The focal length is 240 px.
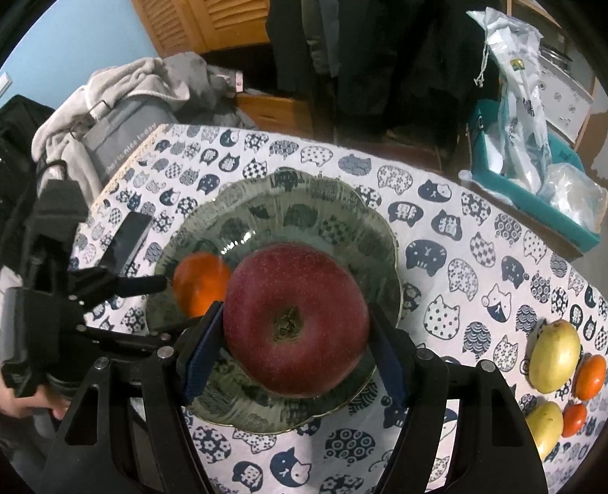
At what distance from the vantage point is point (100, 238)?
317mm

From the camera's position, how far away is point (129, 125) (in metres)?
0.367

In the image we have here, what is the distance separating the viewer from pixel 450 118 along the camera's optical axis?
1.296 ft

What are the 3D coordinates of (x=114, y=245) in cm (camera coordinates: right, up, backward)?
(-30.9, 0.3, -29.8)

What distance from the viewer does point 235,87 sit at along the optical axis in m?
0.710

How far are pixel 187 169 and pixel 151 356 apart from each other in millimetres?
361

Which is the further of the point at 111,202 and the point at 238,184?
the point at 111,202

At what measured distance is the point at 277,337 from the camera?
0.293 feet

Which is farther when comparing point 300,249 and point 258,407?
point 258,407

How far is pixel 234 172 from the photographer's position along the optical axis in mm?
324

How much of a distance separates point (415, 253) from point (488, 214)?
0.112 meters

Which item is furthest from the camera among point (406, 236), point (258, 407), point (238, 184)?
point (238, 184)

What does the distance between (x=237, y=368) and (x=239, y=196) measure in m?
0.199

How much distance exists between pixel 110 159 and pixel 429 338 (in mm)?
629

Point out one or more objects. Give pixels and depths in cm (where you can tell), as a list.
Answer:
- bowl [382, 236]
- big red apple [296, 297]: 9.4 cm
- orange [202, 284]: 19.0 cm
- teal bin [536, 197]

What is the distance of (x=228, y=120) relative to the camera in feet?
2.396

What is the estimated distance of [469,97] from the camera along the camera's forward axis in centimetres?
31.1

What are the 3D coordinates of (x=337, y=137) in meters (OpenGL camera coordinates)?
(0.120, 0.382, -0.763)
